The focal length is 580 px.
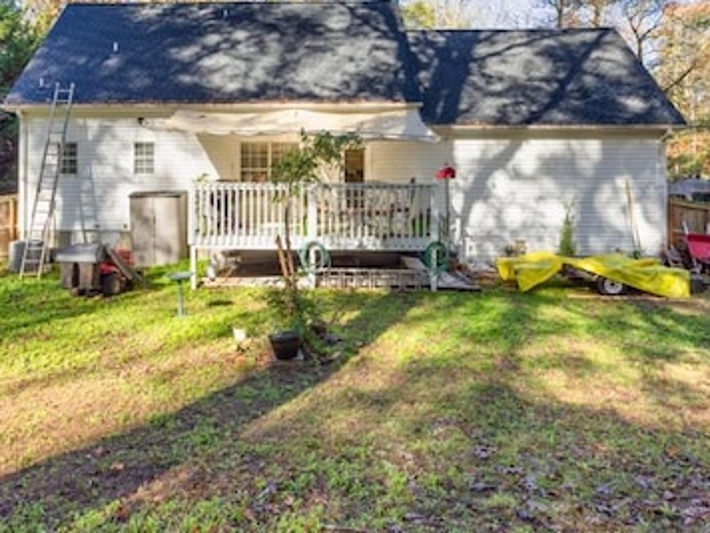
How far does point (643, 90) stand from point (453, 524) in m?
12.5

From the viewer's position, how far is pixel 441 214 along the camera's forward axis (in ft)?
35.2

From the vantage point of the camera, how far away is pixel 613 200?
12621 mm

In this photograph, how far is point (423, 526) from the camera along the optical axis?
3.30 meters

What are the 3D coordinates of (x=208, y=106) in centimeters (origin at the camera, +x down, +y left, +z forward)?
(-340, 313, 1188)

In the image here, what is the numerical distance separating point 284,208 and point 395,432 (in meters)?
5.77

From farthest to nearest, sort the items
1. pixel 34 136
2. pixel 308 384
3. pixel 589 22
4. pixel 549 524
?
pixel 589 22 > pixel 34 136 > pixel 308 384 > pixel 549 524

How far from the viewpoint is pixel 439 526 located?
332cm

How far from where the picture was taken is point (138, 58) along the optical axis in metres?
12.9

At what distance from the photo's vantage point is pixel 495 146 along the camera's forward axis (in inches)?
492

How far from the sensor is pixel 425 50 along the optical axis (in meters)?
14.5

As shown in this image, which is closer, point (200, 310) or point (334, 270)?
point (200, 310)

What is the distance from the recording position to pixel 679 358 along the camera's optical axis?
6711 mm

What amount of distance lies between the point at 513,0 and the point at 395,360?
71.4 feet

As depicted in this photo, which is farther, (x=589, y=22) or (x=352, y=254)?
(x=589, y=22)

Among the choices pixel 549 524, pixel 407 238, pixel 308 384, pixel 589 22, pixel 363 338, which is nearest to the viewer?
pixel 549 524

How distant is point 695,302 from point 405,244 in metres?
4.69

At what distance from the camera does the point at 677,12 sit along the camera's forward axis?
19.6 m

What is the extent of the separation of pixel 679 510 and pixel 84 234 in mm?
11589

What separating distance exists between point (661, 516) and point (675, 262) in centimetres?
1020

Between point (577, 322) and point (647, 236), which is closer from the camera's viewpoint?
point (577, 322)

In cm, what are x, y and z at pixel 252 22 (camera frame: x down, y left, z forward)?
(-615, 261, 1405)

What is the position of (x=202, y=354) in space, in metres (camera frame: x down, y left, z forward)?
(0.95, 1.70, 6.37)
